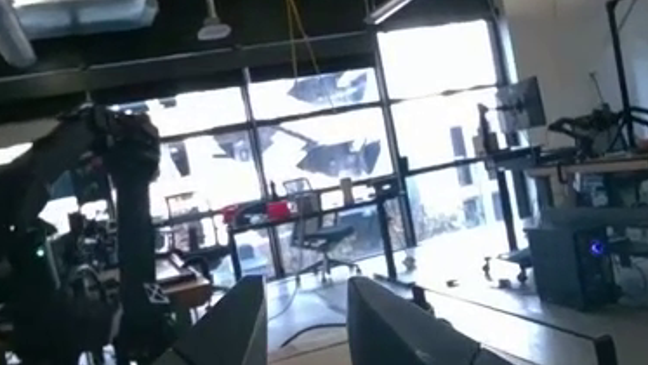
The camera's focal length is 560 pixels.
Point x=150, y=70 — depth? It's about 456.5 cm away.
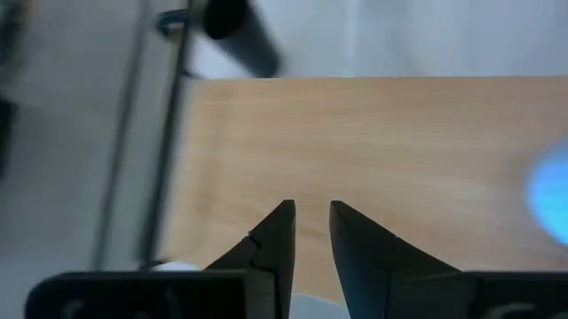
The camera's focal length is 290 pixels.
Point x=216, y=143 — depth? It's about 29.8 cm away.
